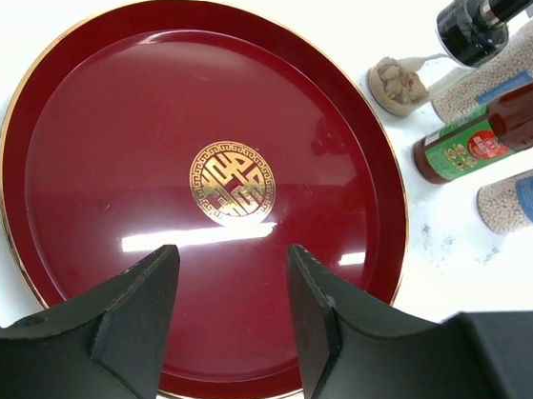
**What's the distance to the red tray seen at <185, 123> from the camera position, in cm? Just the number.**
28.3

**In order to align with the red tray, should the arm translate left or right?**
left

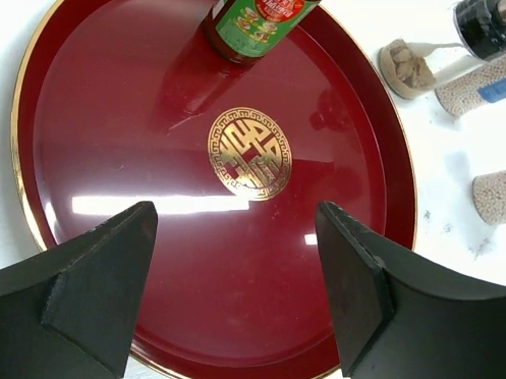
**What's the distance to the red tray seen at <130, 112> from the camera position, in cm? Just the number.**
24.8

**In order to align with the red tray, should the arm translate left or right?**
left

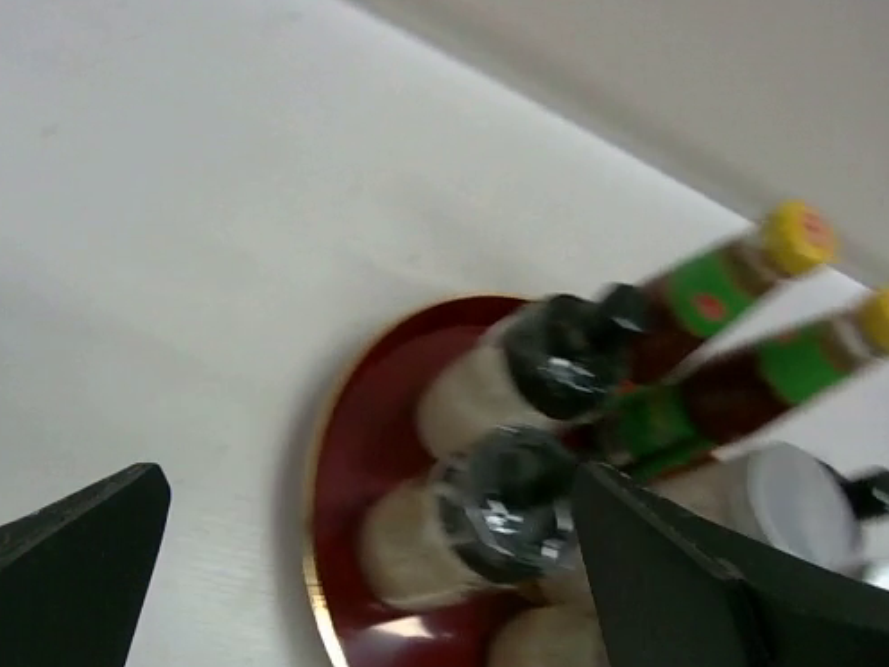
**What's the distance to the grey lid seen at <800, 510> from the camera position, in cm? Just the number.**
28.0

**In order to align with the grey lid seen at <800, 510>, should the arm translate left or right?**
right

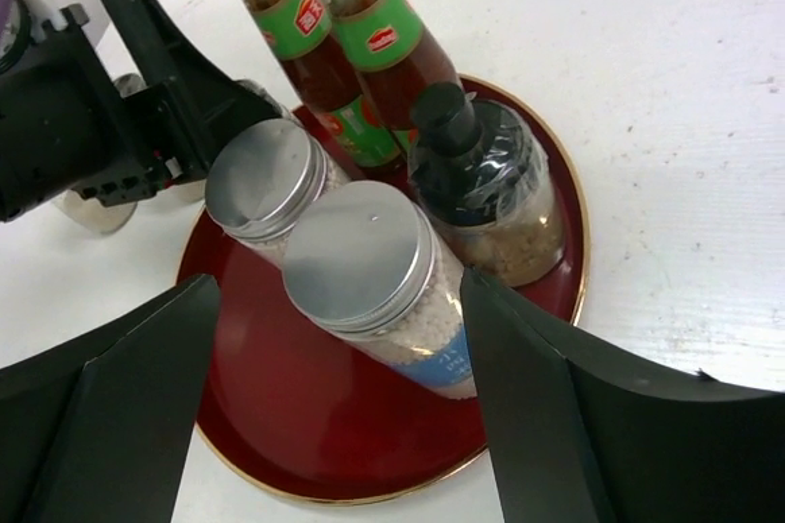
**What's the distance to the red tray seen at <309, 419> from the camera position, in cm? Just the number.**
33.3

**In order to align with the silver-lidded jar seen at <372, 277>, should the arm translate left or right?**
right

